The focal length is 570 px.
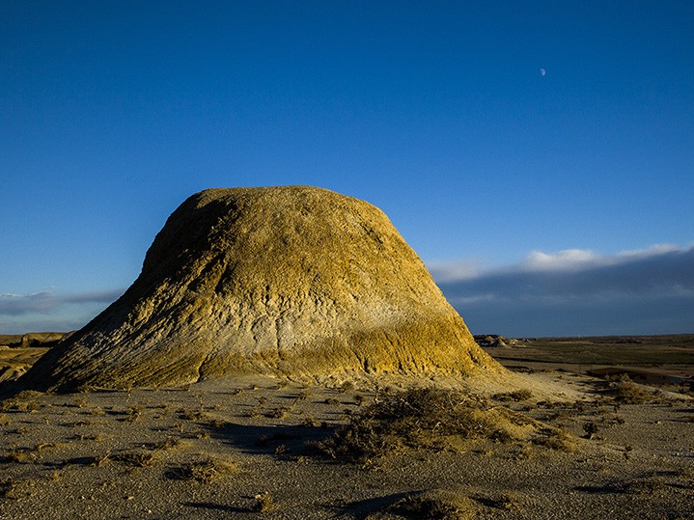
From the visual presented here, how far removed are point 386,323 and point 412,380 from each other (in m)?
3.39

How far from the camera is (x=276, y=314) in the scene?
86.9ft

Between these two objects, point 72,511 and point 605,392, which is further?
point 605,392

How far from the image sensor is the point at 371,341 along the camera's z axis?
26.3m

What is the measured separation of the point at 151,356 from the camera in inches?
970

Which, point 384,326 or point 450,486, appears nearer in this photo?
point 450,486

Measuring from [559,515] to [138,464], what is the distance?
8298 millimetres

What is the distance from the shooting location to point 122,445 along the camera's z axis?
45.2 ft

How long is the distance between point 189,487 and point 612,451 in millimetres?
9598

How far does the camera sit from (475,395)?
76.7 feet

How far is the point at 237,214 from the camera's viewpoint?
101 feet

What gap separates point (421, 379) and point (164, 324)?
11.9 meters

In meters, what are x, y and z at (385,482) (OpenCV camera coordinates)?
(0.75, 4.32, 11.00)

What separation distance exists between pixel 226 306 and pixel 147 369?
4.56 metres

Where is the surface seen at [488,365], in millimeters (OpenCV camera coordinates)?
(7391, 5490, 29398)

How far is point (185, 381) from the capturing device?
2293cm

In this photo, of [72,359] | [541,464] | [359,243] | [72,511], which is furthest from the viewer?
[359,243]

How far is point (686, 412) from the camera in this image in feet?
69.4

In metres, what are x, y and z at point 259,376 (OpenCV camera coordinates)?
(-3.56, 4.77, 23.29)

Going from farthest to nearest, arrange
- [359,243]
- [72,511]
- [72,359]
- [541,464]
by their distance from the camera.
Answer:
[359,243] → [72,359] → [541,464] → [72,511]

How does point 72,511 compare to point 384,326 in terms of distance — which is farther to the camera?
point 384,326

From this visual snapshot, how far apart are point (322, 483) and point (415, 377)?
584 inches

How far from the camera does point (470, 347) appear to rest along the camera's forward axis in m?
30.0
